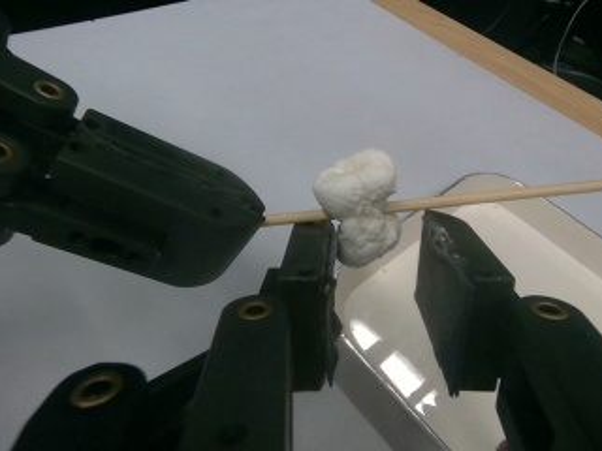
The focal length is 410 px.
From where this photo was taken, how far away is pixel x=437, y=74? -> 338 millimetres
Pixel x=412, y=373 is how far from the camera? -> 176 millimetres
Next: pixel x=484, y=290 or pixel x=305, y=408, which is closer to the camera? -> pixel x=484, y=290
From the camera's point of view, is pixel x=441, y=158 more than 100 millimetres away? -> yes
